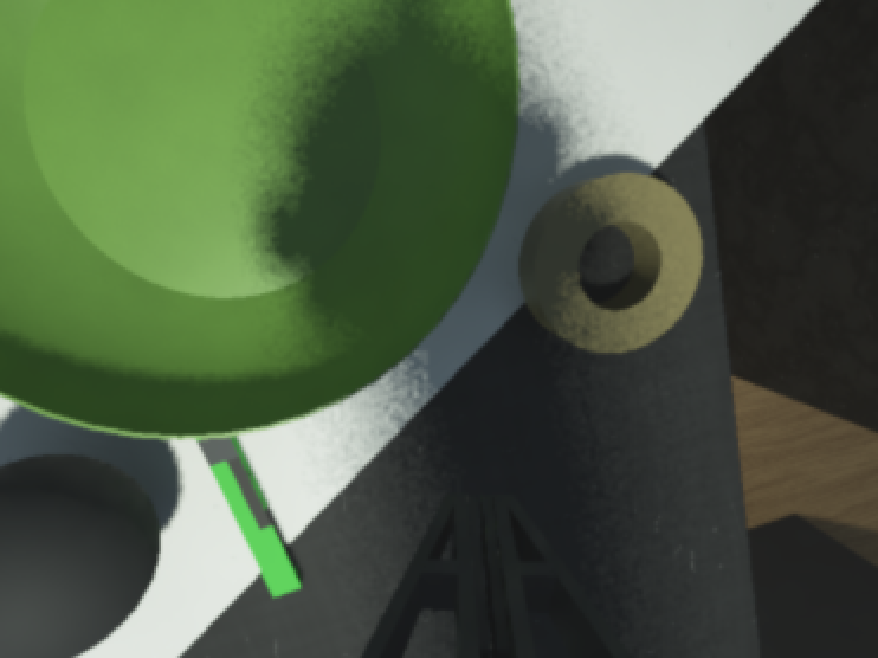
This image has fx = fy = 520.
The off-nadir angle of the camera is 14 deg.
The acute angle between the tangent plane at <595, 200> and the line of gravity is 89 deg.
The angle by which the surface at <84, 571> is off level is 49 deg.
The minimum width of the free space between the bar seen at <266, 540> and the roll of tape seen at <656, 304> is 4.9in.
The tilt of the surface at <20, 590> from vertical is 66 deg.
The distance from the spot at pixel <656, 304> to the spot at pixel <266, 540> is 7.0in.
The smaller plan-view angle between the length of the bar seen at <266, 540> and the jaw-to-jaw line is 71 deg.
